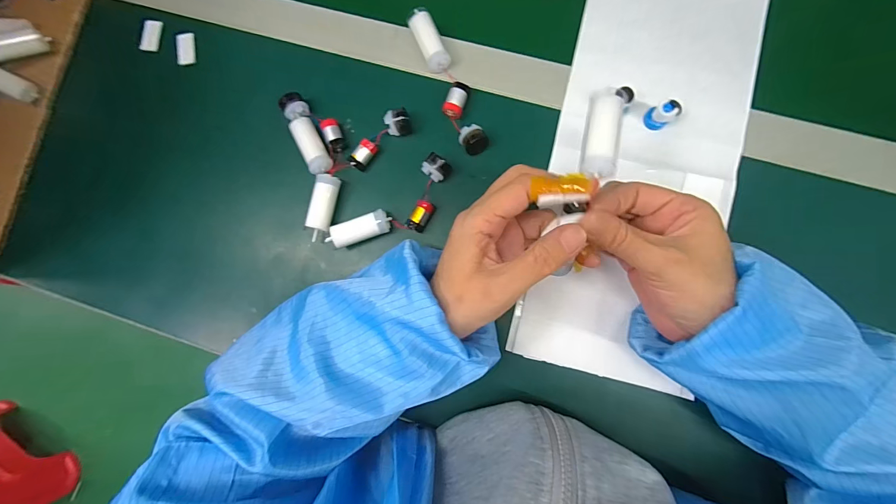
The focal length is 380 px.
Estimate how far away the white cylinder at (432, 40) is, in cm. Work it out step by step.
Opposite edges: (414, 9), (444, 72)
Actual span ≈ 6.3 cm
Apparent span = √((444 - 414)² + (72 - 9)²) = 70 px
Depth = focal length × actual span / apparent span = 380 × 6.3 / 70 = 34.2 cm
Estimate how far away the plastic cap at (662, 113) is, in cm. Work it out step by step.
Opposite edges: (643, 123), (682, 106)
Actual span ≈ 3.5 cm
Apparent span = √((682 - 643)² + (123 - 106)²) = 43 px
Depth = focal length × actual span / apparent span = 380 × 3.5 / 43 = 30.9 cm
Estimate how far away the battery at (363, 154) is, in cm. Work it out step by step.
Opposite edges: (372, 141), (354, 167)
Actual span ≈ 2.8 cm
Apparent span = √((372 - 354)² + (167 - 141)²) = 32 px
Depth = focal length × actual span / apparent span = 380 × 2.8 / 32 = 33.2 cm
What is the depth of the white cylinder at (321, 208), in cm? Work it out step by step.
Opposite edges: (330, 174), (313, 242)
Actual span ≈ 6.2 cm
Apparent span = √((330 - 313)² + (242 - 174)²) = 70 px
Depth = focal length × actual span / apparent span = 380 × 6.2 / 70 = 33.7 cm
